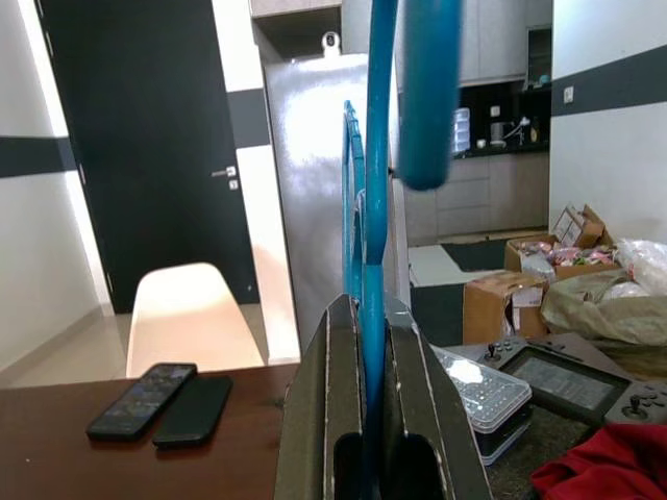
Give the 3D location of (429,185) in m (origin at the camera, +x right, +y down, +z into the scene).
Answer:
(0.013, -0.008, 0.060)

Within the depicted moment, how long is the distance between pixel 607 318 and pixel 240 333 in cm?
117.4

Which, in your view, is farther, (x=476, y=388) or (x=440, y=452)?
(x=476, y=388)

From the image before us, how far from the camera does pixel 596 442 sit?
14.56 inches

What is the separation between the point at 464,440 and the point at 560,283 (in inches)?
69.72

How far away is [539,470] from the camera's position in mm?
356

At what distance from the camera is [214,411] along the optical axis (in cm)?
51.5

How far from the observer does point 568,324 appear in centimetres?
147.6

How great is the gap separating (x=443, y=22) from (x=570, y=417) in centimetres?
47.7

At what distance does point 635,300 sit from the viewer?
138.2 centimetres

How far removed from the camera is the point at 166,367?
2.084 feet

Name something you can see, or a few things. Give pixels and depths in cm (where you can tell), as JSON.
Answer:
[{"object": "game controller", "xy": [568, 380], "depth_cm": 46.7}, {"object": "white chair", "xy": [188, 318]}]

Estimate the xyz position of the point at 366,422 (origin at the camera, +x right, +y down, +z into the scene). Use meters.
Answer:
(0.005, 0.032, 0.078)

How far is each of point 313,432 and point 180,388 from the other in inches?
23.08

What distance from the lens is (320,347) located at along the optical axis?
0.274 feet

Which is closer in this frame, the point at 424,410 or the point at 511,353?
the point at 424,410

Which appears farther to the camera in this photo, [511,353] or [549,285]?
[549,285]

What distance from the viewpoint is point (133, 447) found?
48.1 cm
